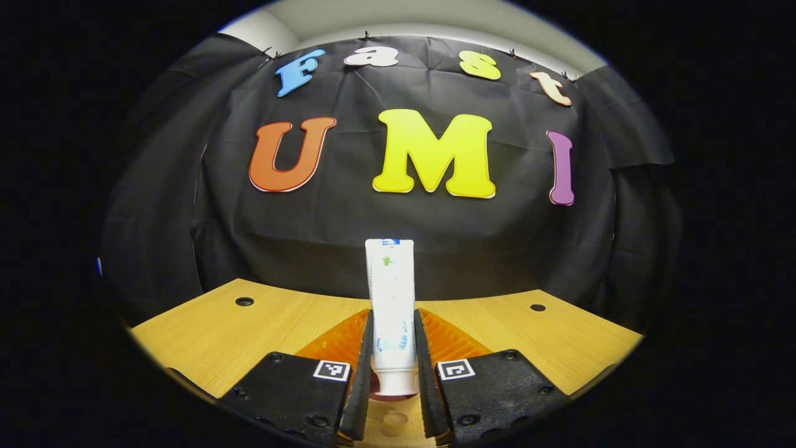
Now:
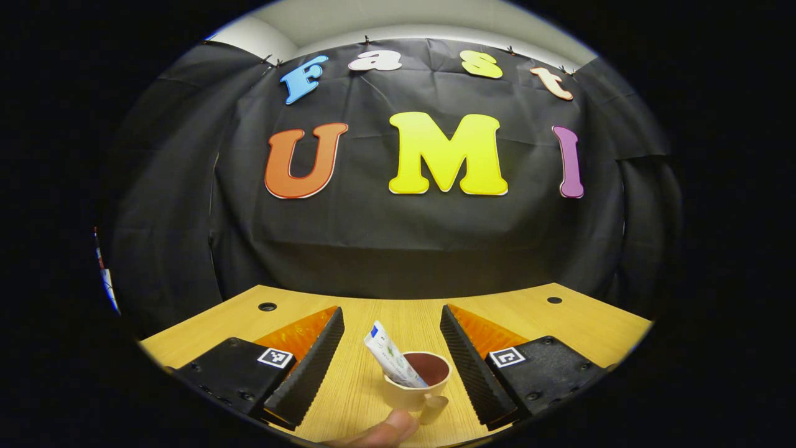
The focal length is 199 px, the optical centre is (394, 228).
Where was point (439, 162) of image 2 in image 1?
[426, 161]
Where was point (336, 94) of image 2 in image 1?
[328, 88]
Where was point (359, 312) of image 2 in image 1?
[336, 311]
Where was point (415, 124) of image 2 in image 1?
[404, 121]
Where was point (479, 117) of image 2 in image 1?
[471, 118]
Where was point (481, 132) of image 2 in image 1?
[472, 133]
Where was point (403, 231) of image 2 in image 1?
[384, 231]
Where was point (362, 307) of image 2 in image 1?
[340, 306]
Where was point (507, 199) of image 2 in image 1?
[494, 202]
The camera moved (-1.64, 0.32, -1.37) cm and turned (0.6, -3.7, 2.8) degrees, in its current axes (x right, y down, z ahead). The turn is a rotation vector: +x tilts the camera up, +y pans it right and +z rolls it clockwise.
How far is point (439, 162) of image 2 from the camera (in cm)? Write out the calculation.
Same point in image 1: (426, 161)
Lens distortion: too large to triangulate
Depth by eye: about 52.7 cm
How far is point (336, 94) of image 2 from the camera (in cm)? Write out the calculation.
Same point in image 1: (328, 88)
Lens distortion: too large to triangulate
Depth by eye: about 55.3 cm
